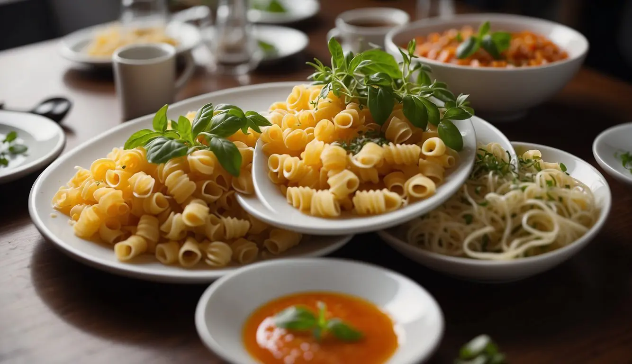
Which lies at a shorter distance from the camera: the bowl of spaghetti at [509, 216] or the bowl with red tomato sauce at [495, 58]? bowl of spaghetti
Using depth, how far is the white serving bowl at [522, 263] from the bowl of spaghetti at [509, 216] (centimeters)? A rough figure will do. 6
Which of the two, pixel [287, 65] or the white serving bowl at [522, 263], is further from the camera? pixel [287, 65]
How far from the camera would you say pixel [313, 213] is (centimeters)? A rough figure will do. 91
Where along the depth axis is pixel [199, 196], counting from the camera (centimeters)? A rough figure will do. 94
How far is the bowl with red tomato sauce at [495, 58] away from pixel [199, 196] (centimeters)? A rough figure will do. 49
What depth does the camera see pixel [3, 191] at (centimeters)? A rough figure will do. 109
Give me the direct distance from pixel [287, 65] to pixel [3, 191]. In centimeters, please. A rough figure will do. 55
